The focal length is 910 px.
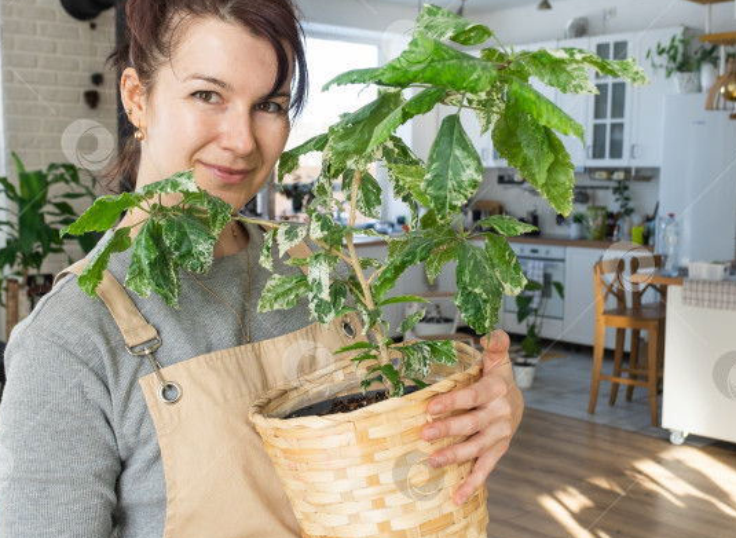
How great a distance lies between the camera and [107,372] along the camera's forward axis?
2.87 feet

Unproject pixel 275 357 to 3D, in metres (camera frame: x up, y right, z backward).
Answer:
(-0.10, -0.10, -1.01)

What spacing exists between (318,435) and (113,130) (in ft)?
15.5

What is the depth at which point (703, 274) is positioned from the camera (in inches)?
185

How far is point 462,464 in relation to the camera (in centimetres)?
83

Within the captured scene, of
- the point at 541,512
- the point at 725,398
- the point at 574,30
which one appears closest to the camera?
the point at 541,512

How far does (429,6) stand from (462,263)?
8.4 inches

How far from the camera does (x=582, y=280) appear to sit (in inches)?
279

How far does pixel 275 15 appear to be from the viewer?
0.93m

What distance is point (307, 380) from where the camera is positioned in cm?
92

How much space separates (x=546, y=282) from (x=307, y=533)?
22.0ft

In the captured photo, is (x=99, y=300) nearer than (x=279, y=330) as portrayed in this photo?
Yes

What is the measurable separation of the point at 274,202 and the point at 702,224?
11.0ft

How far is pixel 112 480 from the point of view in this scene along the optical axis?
34.6 inches

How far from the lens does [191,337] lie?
962 millimetres

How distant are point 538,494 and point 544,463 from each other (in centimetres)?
44

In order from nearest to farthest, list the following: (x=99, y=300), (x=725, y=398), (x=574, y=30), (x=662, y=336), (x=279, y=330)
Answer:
(x=99, y=300) < (x=279, y=330) < (x=725, y=398) < (x=662, y=336) < (x=574, y=30)

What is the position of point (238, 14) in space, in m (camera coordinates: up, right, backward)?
(0.26, -0.13, -0.92)

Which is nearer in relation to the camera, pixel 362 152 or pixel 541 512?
pixel 362 152

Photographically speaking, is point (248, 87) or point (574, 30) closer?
point (248, 87)

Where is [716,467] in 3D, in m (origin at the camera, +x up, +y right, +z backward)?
(-0.97, 1.70, -4.38)

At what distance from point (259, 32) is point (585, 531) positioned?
3106 millimetres

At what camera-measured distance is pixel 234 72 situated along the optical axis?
92 cm
